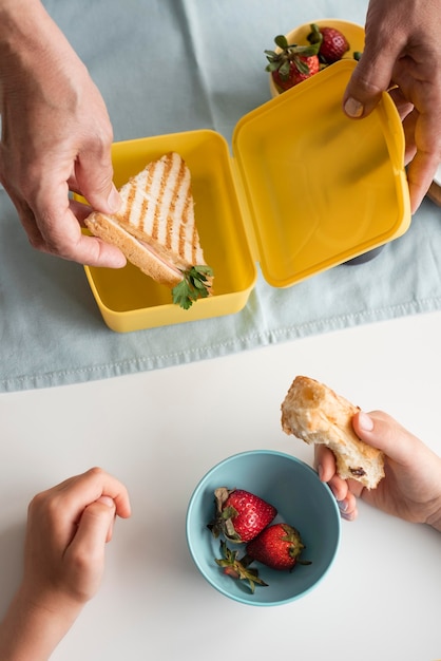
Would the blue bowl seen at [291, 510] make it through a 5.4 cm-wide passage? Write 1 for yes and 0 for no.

0

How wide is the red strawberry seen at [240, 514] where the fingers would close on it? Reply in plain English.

Close to 4.2 cm.

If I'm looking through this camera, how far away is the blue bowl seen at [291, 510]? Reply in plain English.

Maybe 86.4 cm.

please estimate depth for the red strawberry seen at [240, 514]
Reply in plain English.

It's 83.0 cm away.

